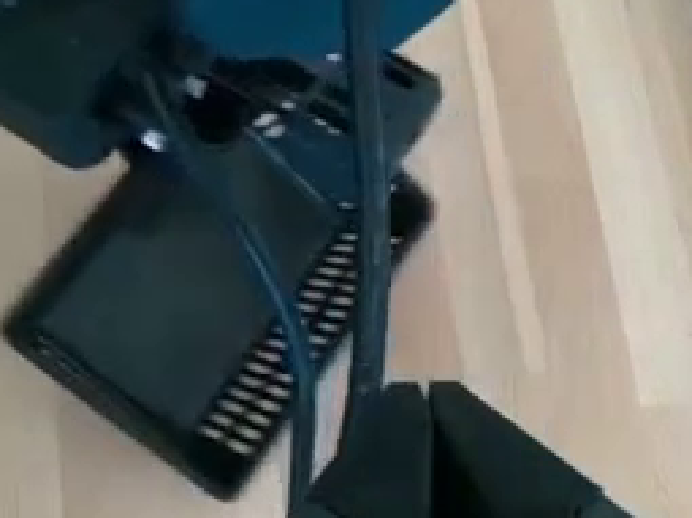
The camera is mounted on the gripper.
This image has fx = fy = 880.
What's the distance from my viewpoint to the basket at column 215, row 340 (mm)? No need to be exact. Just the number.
389
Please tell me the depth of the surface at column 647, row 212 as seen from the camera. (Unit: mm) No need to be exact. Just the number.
485
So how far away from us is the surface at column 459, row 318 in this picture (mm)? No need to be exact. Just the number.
431
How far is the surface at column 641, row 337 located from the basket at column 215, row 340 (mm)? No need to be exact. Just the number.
225
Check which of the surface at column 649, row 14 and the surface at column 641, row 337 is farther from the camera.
surface at column 649, row 14
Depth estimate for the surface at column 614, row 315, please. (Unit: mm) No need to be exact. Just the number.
458
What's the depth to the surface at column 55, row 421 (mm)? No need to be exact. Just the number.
360
